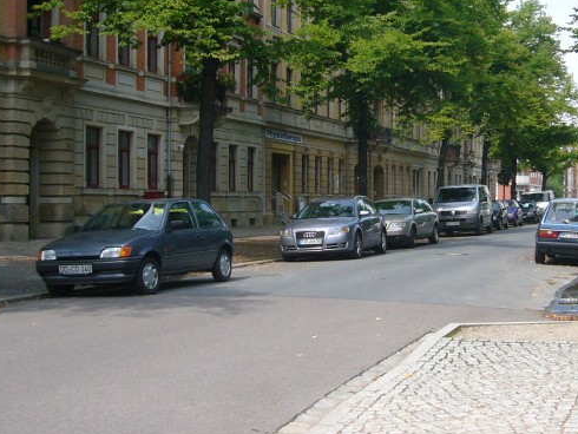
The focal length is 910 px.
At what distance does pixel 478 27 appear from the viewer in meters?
31.7

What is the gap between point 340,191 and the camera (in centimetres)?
5375

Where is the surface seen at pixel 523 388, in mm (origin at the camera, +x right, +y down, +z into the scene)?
(1770, 1301, 6748)

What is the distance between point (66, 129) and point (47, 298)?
1656cm

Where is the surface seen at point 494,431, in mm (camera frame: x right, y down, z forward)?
(1283, 1336, 5583)

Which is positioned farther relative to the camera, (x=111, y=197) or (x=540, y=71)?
(x=540, y=71)

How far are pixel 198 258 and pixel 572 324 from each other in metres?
7.88

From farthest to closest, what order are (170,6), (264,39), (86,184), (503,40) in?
1. (503,40)
2. (86,184)
3. (264,39)
4. (170,6)

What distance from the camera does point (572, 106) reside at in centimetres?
5548

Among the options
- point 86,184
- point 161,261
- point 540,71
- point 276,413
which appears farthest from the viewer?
point 540,71

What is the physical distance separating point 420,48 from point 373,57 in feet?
7.54

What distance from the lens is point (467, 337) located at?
937cm

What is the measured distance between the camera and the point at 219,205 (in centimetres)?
3960

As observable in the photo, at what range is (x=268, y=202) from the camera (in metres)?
44.9

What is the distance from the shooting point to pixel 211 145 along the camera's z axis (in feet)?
78.2

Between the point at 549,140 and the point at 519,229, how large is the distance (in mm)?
14428

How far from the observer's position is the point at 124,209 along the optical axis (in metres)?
15.6

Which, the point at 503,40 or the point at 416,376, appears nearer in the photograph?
the point at 416,376

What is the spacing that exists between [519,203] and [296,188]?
46.5 feet

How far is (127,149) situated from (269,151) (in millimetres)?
12008

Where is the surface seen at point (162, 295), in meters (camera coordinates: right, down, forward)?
(-1.96, 1.23, 14.53)

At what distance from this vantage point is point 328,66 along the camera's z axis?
25.4 metres

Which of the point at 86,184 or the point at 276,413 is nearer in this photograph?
the point at 276,413
